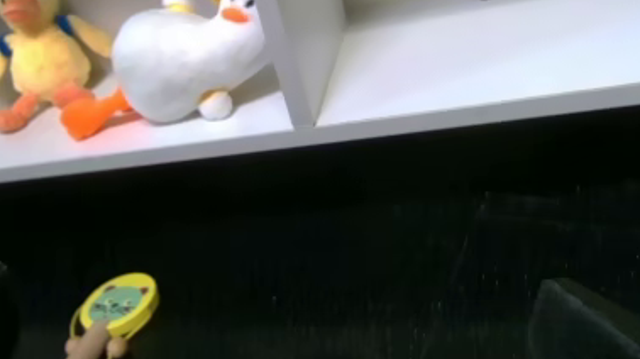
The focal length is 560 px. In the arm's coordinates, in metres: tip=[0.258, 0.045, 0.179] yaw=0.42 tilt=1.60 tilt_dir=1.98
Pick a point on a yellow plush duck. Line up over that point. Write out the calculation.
Yellow plush duck: pixel (41, 53)
Where the gripper would land: below the picture
Gap right in the picture ~ -0.225 m
Gap up in the picture ~ 0.352 m
Picture right, in the arm's axes = (cos(yaw), sin(yaw)) = (cos(0.42), sin(0.42)) = (0.913, 0.408)
Picture up, in the arm's axes = (-sin(yaw), cos(yaw)) = (-0.408, 0.913)
Move = gap right * picture right + gap up * picture up = -0.225 * (0.913, 0.408) + 0.352 * (-0.408, 0.913) = (-0.349, 0.230) m
New position = tip + move = (0.258, 0.045) + (-0.349, 0.230) = (-0.091, 0.275) m
Length of the move = sqrt((-0.349)**2 + 0.230**2) = 0.418 m
Lined up before the move (within 0.02 m)? 0.418 >= 0.02, so no
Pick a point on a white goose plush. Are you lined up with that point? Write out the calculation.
White goose plush: pixel (188, 55)
Where the gripper would land: below the picture
Gap right in the picture ~ -0.077 m
Gap up in the picture ~ 0.252 m
Picture right, in the arm's axes = (cos(yaw), sin(yaw)) = (cos(0.42), sin(0.42)) = (0.913, 0.408)
Picture up, in the arm's axes = (-sin(yaw), cos(yaw)) = (-0.408, 0.913)
Move = gap right * picture right + gap up * picture up = -0.077 * (0.913, 0.408) + 0.252 * (-0.408, 0.913) = (-0.173, 0.199) m
New position = tip + move = (0.258, 0.045) + (-0.173, 0.199) = (0.085, 0.244) m
Length of the move = sqrt((-0.173)**2 + 0.199**2) = 0.264 m
Lined up (within 0.02 m)? 0.264 >= 0.02, so no
